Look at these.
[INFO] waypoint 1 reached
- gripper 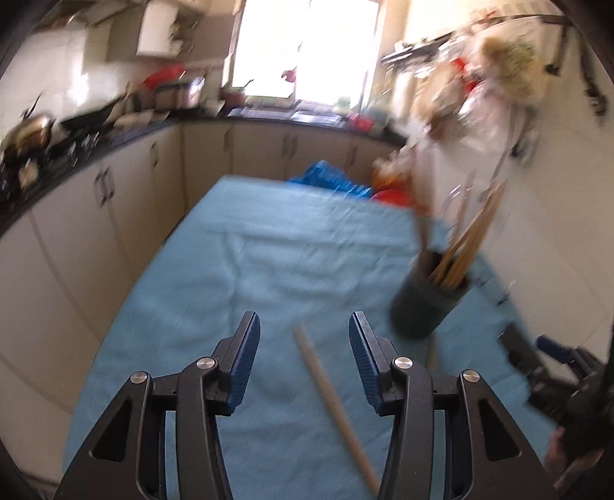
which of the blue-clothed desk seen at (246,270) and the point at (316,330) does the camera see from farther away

The more distant is the blue-clothed desk seen at (246,270).

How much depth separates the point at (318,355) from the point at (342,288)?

8.9 centimetres.

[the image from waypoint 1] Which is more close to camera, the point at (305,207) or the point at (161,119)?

The point at (305,207) is nearer the lens.

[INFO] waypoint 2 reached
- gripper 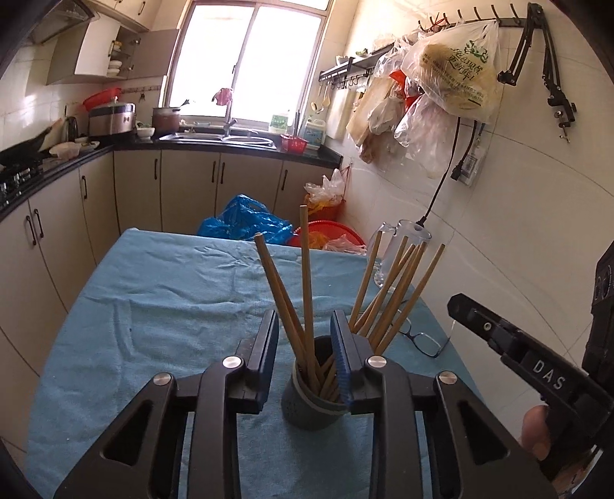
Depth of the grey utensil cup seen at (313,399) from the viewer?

The depth is 17.9 centimetres.

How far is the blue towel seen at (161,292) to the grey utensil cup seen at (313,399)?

Approximately 29.8 centimetres.

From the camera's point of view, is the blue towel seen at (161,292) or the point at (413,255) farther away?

The blue towel seen at (161,292), it's more distant.

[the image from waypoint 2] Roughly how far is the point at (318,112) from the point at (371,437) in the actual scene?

Roughly 179.5 centimetres in a straight line.

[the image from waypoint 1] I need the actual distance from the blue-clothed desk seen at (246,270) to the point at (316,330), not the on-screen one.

It comes to 13.3 centimetres.

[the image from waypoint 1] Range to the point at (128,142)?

About 75.0 centimetres from the camera.

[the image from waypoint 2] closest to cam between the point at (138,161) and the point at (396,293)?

The point at (396,293) is closest.

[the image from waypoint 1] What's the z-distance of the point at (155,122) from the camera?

I'd estimate 97.5 centimetres.

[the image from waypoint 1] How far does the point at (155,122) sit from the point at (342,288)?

Just about 137.2 centimetres.

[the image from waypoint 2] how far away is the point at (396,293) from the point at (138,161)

Looks like 149.2 centimetres.

